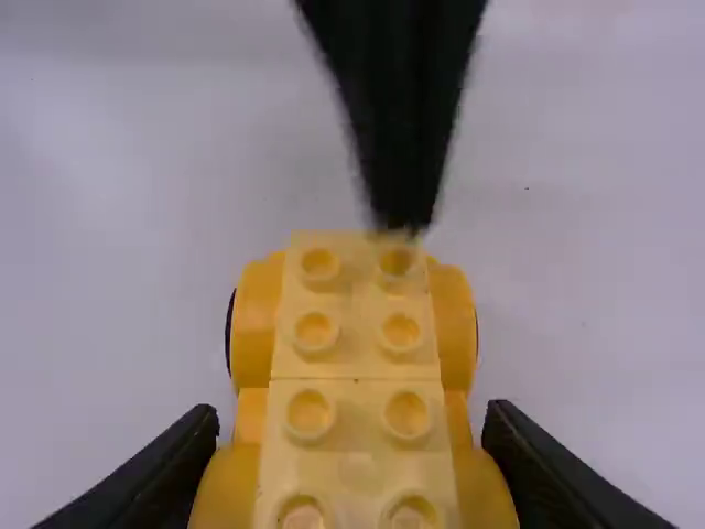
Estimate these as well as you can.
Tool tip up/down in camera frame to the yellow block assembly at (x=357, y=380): Up
